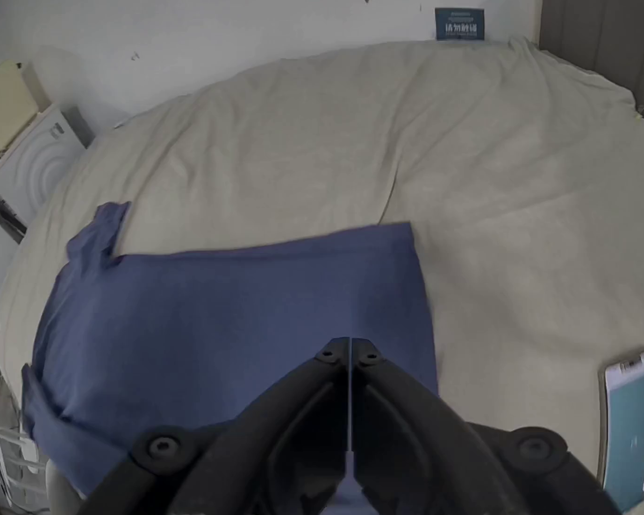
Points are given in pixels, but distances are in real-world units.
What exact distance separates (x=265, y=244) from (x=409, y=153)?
201mm

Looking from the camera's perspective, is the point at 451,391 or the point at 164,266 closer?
the point at 451,391

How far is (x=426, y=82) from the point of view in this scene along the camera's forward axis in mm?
404

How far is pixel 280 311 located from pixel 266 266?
0.05 m

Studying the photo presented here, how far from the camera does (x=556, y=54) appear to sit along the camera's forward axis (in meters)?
0.38

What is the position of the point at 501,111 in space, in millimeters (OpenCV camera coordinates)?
(270, -216, 297)

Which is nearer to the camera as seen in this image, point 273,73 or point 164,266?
point 164,266

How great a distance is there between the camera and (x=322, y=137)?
0.37 metres

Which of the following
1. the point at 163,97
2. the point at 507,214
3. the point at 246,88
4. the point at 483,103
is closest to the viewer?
the point at 507,214

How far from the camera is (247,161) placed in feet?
1.25

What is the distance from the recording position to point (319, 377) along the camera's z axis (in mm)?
82

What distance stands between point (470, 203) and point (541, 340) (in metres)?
0.15

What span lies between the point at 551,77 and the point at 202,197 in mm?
701

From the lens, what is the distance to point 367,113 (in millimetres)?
382

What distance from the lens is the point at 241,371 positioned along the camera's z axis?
0.701ft

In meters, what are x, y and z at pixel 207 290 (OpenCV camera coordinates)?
(-0.121, 0.037, 0.266)

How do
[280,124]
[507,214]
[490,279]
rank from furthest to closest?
[280,124] → [507,214] → [490,279]

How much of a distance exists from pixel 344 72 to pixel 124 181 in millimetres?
576

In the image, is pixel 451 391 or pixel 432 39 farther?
pixel 432 39

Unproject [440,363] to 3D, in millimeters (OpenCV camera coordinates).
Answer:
(89, 85, 184)

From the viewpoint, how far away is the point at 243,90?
0.60 meters

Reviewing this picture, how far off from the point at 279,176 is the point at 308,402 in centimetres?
31.5

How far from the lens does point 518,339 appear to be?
0.558 ft
